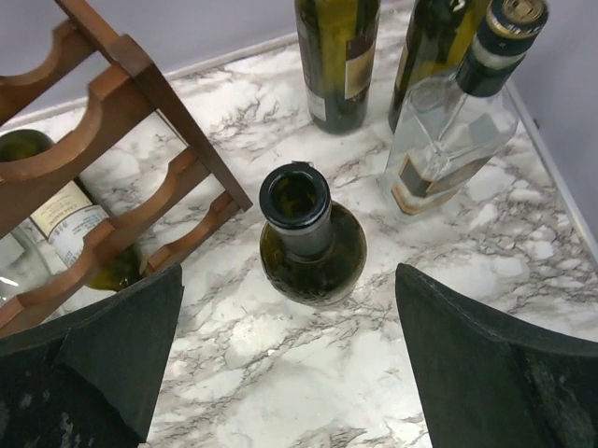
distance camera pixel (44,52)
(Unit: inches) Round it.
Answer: 18 in
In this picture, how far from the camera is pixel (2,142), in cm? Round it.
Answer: 42 cm
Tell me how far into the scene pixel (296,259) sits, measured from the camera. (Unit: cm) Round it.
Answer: 20 cm
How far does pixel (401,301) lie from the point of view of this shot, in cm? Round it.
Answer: 14 cm
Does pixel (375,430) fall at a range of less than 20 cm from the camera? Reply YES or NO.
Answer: NO
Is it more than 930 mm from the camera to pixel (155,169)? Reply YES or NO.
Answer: NO
